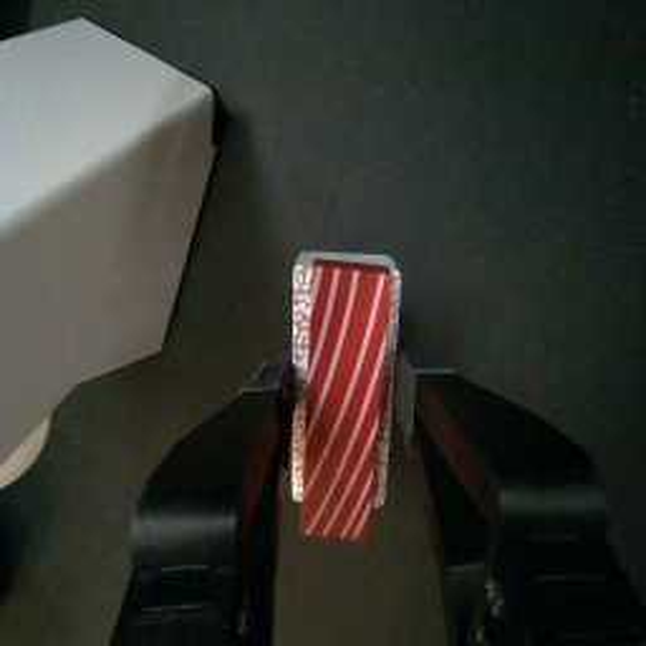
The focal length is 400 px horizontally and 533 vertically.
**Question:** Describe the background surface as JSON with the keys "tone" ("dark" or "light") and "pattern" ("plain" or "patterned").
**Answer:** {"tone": "dark", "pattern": "plain"}

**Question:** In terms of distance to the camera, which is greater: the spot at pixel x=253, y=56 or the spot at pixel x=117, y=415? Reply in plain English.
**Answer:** Of the spot at pixel x=253, y=56 and the spot at pixel x=117, y=415, the one farther from the camera is the spot at pixel x=117, y=415.

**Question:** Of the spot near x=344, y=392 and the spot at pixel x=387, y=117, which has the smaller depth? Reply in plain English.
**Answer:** Between the spot near x=344, y=392 and the spot at pixel x=387, y=117, the one that comes first in depth is the spot near x=344, y=392.

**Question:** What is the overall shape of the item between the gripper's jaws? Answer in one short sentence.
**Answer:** It is a narrow, elongated rectangle.

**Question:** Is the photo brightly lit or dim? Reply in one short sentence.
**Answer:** The photo is rather dim.

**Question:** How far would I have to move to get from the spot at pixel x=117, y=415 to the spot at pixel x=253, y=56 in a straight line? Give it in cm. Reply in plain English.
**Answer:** The direct distance between the spot at pixel x=117, y=415 and the spot at pixel x=253, y=56 works out to 16.9cm.

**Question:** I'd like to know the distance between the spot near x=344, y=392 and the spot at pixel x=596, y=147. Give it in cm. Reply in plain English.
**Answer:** The spot near x=344, y=392 and the spot at pixel x=596, y=147 are 14.9cm apart.

